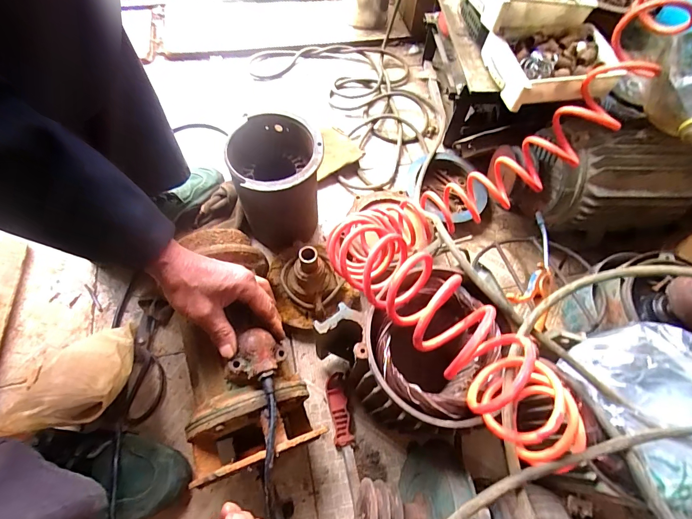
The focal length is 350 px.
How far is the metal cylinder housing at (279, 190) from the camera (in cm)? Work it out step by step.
Edge pixels: (273, 112), (274, 251)
Real size ≈ 21.9 cm
Size in the image = √((274 - 273)² + (251 - 112)²) = 139 px
Distance from the camera = focal length × real size / size in the image = 350 × 21.9 / 139 = 55.1 cm
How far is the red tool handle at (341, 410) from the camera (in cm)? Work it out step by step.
Edge pixels: (332, 374), (345, 446)
Real size ≈ 10.7 cm
Size in the image = √((345 - 332)² + (446 - 374)²) = 73 px
Distance from the camera = focal length × real size / size in the image = 350 × 10.7 / 73 = 51.3 cm
